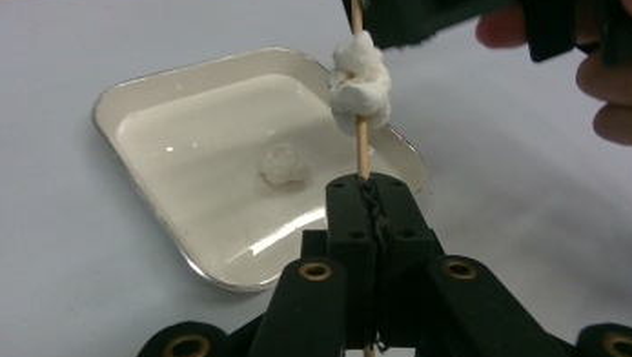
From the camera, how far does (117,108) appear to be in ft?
0.750

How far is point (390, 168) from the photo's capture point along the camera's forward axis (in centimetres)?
25.6

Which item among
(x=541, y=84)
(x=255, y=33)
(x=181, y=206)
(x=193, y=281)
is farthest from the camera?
(x=541, y=84)

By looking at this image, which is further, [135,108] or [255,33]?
[255,33]

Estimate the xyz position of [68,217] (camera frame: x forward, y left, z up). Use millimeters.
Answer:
(190, 118, -19)

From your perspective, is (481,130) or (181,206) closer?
(181,206)

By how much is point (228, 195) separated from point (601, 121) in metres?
0.176

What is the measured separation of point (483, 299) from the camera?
0.063 metres

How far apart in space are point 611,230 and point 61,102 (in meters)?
0.363

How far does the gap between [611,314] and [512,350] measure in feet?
0.738

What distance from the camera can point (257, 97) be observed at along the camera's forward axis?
274mm

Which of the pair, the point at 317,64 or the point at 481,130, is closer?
the point at 317,64

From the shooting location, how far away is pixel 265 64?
28.7cm

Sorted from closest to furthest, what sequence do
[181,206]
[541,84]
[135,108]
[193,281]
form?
[193,281] < [181,206] < [135,108] < [541,84]

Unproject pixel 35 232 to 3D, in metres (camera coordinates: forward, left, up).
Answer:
(0.182, 0.128, -0.025)

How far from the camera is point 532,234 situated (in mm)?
246

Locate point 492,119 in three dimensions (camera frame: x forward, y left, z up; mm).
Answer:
(322, -145, 48)

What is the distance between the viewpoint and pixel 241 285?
0.555 feet

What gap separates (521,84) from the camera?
370 mm

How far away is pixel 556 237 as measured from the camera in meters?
0.249

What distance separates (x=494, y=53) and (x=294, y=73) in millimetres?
228

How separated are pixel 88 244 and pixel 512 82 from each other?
0.364 meters

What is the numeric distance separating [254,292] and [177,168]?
0.088 meters
